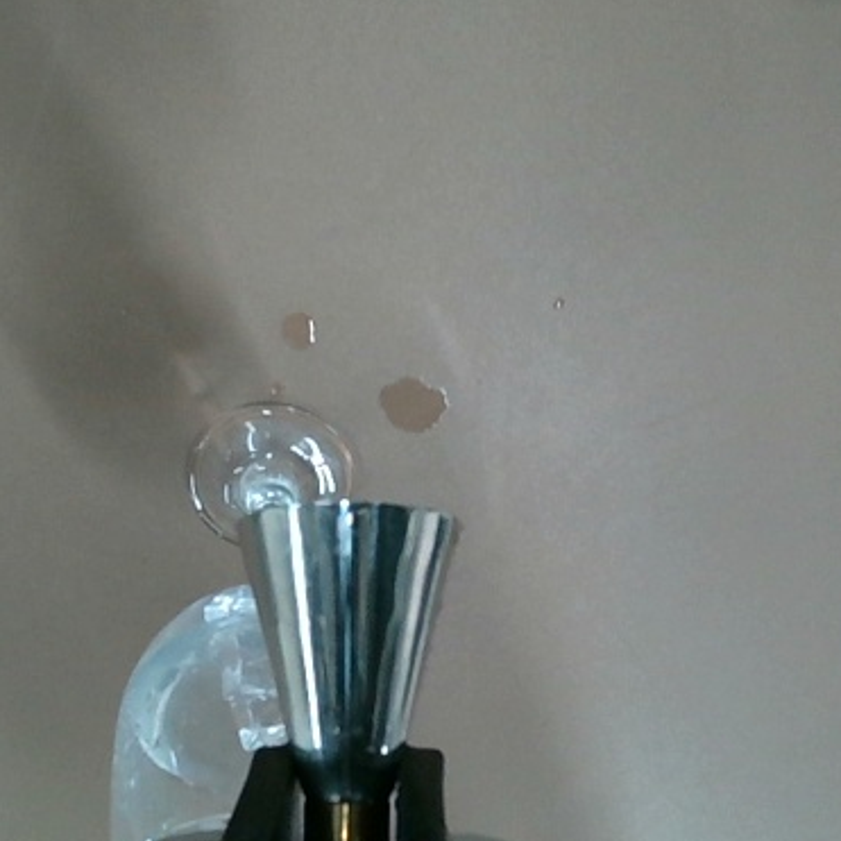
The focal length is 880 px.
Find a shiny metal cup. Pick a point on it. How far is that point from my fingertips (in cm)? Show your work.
Where the fingertips would meet: at (346, 836), depth: about 16.4 cm
Shiny metal cup: at (345, 574), depth: about 14.4 cm
Forward = object depth - fingertip depth = 14.4 - 16.4 = -2.0 cm
Right of the fingertips: about 0.1 cm
Down from the fingertips: about -5.1 cm
Distance = sqrt(forward^2 + right^2 + down^2) = sqrt((-2.0)^2 + 0.1^2 + (-5.1)^2) = 5.5 cm
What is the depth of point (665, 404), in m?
0.368
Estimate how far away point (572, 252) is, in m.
0.329
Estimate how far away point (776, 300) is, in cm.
34.8
